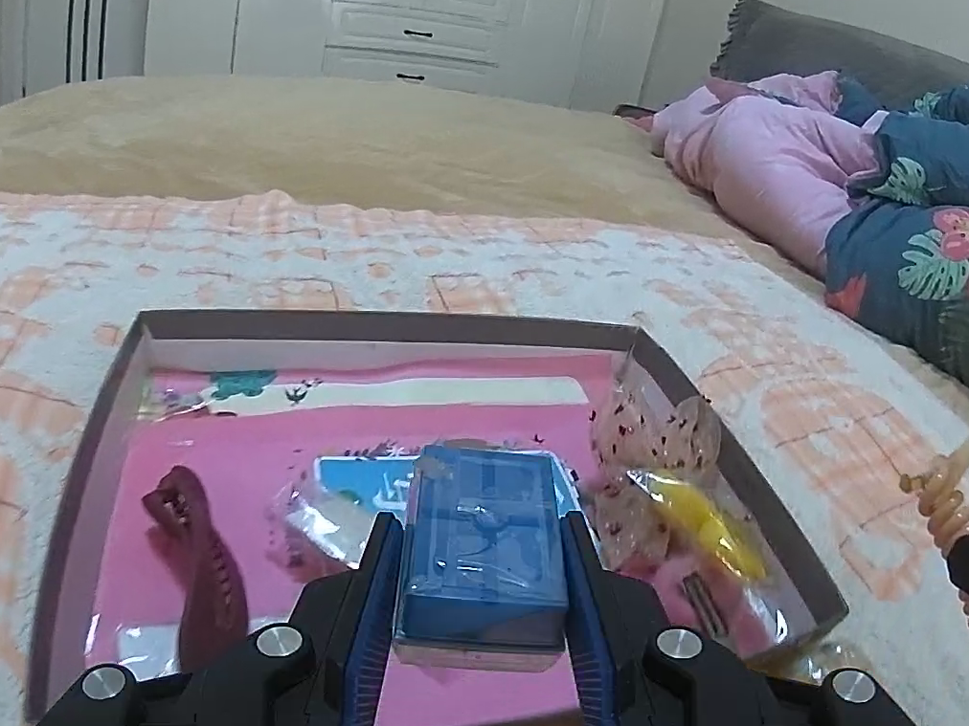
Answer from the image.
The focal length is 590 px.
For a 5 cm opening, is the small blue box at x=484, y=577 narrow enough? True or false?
true
